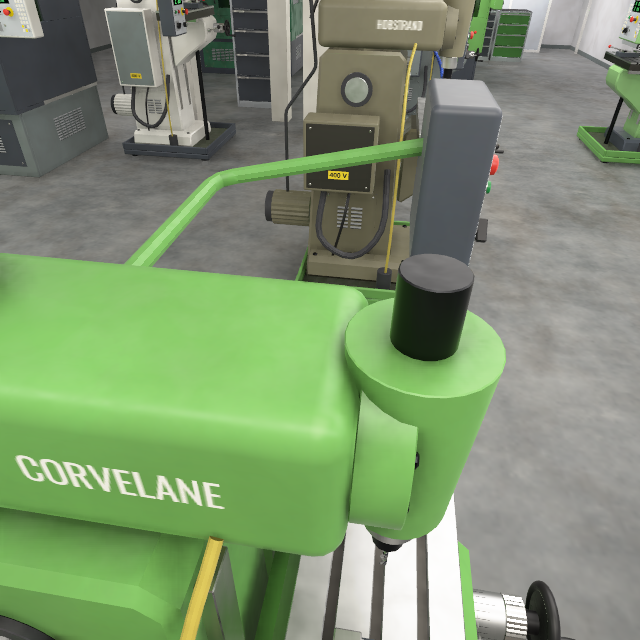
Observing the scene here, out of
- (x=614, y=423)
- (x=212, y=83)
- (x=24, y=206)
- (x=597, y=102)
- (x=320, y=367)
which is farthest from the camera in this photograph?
(x=212, y=83)

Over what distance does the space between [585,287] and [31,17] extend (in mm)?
4040

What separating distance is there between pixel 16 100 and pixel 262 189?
6.621 ft

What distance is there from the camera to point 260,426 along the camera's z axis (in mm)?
367

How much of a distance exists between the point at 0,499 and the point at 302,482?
317 millimetres

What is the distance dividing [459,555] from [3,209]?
4030mm

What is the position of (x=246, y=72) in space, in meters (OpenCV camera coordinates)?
(-0.917, -3.089, 6.049)

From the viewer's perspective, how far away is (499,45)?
9.538 meters

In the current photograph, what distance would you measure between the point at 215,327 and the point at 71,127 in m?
4.960

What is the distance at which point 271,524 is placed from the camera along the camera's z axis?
427 mm

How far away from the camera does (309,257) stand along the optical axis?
2.746 metres

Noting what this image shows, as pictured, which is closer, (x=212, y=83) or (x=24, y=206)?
(x=24, y=206)

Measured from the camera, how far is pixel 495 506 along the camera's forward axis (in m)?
1.701

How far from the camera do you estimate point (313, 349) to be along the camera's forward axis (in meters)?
0.429

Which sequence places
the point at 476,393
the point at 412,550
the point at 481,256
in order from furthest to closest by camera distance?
the point at 481,256
the point at 412,550
the point at 476,393

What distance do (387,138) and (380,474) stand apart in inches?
88.60

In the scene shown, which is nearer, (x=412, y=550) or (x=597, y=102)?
(x=412, y=550)

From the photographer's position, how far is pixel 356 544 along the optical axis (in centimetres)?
75.2

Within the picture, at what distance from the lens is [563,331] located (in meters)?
2.526

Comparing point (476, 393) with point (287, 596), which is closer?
point (476, 393)

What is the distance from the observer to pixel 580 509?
5.567ft

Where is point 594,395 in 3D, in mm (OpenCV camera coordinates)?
(1218, 335, 2151)

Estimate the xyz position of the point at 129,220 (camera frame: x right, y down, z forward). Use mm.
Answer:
(-1382, -722, 3516)
